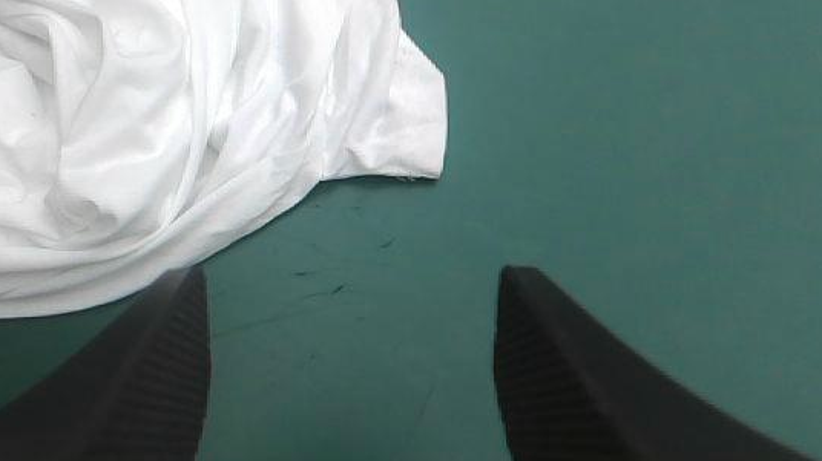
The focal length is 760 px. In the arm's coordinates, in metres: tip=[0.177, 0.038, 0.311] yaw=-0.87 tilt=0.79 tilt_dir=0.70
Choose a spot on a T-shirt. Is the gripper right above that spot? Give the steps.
T-shirt: at (143, 97)
Going straight down, the gripper lands at: (332, 418)
Error right in the picture ≈ -0.092 m
Error up in the picture ≈ 0.136 m
Picture right, in the arm's axes = (cos(yaw), sin(yaw)) = (cos(-0.87), sin(-0.87)) = (0.645, -0.764)
Picture up, in the arm's axes = (-sin(yaw), cos(yaw)) = (0.764, 0.645)
Move = error right × picture right + error up × picture up = -0.092 × (0.645, -0.764) + 0.136 × (0.764, 0.645) = (0.045, 0.158) m
Goal = tip + move = (0.177, 0.038) + (0.045, 0.158) = (0.222, 0.196) m
Distance to move = √(0.045² + 0.158²) = 0.164 m
Lined up (within 0.02 m)? 0.164 ≥ 0.02, so no
